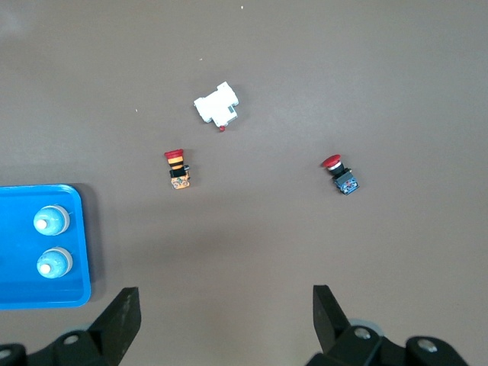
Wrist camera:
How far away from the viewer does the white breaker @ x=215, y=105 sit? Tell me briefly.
Somewhere near 22.2 in.
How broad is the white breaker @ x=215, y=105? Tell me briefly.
It's about 3.0 in across.
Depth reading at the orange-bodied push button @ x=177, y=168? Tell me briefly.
It's 23.1 in away.
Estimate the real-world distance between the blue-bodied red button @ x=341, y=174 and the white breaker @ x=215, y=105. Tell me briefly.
I'd say 11.0 in.
